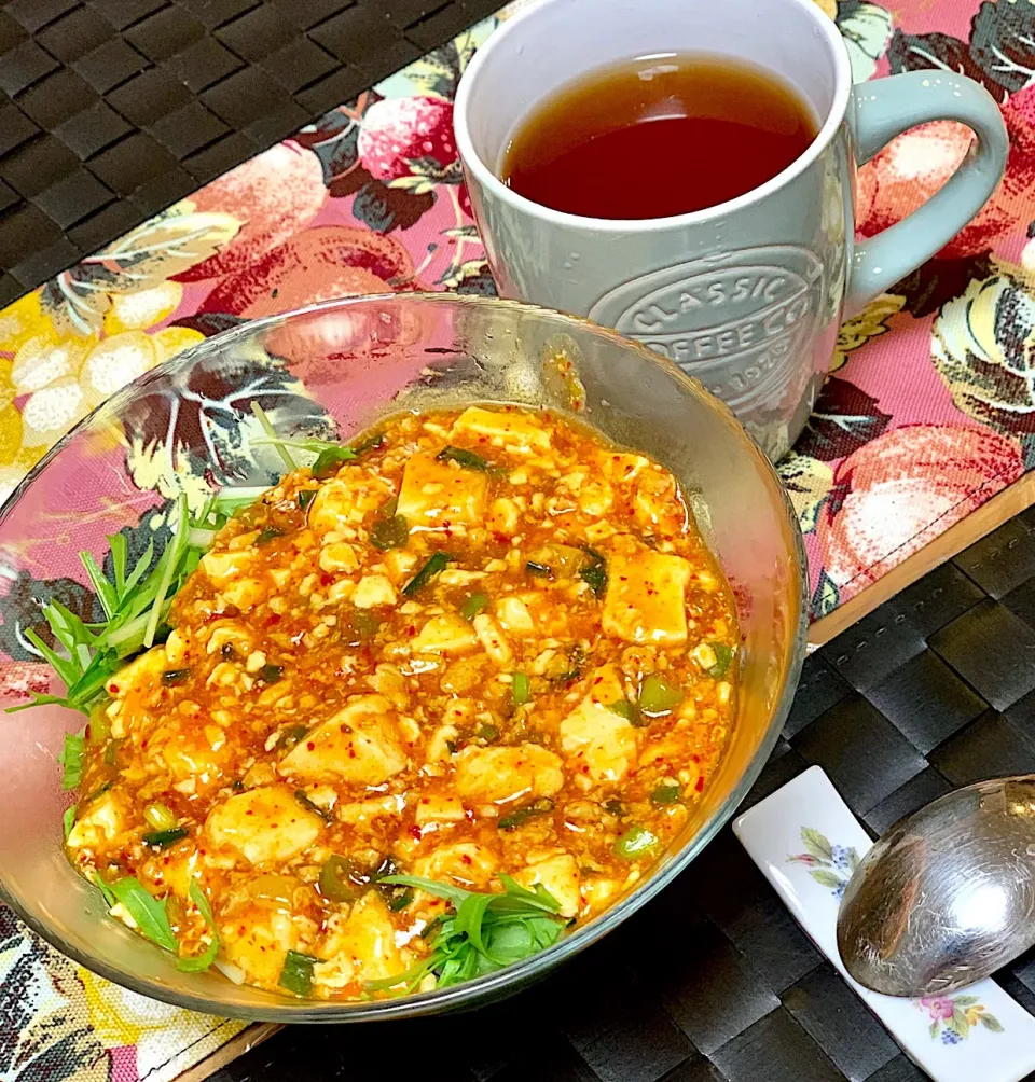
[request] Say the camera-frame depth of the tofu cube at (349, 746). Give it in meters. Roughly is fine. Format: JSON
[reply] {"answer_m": 0.46}
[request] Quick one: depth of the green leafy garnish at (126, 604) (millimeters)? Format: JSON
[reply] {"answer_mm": 511}
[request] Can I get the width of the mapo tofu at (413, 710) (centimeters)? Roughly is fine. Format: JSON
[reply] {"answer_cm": 16}
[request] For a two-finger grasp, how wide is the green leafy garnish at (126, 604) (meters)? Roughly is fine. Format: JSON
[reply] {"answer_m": 0.03}
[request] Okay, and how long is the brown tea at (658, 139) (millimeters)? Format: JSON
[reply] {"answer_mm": 76}
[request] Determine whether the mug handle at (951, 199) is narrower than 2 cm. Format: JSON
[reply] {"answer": false}
